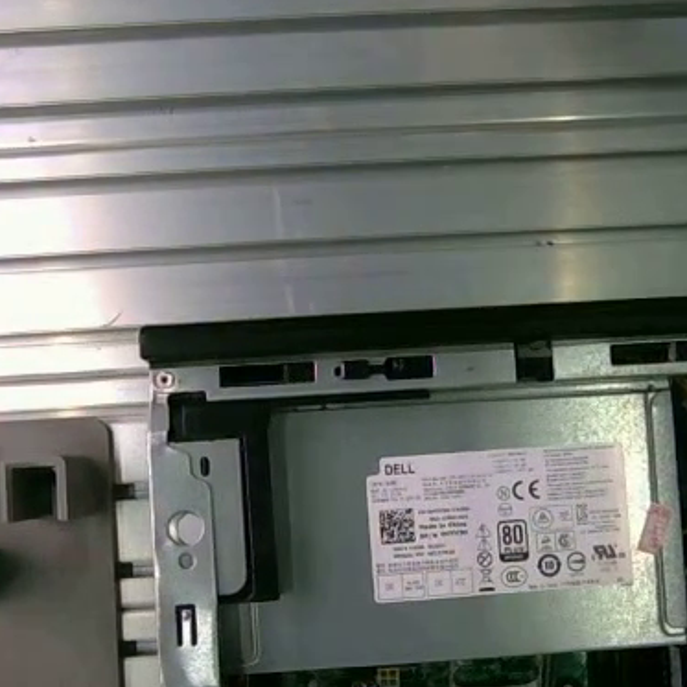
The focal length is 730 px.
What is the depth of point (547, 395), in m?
0.215
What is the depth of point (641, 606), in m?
0.215
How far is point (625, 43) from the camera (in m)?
0.384
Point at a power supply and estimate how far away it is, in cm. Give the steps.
Pixel: (455, 542)
Edge pixels: (247, 520), (677, 491)
Apparent size = √((677 - 247)² + (520 - 491)²) = 431 px
Real size ≈ 12.8 cm
Depth = focal length × real size / apparent size = 730 × 12.8 / 431 = 21.7 cm
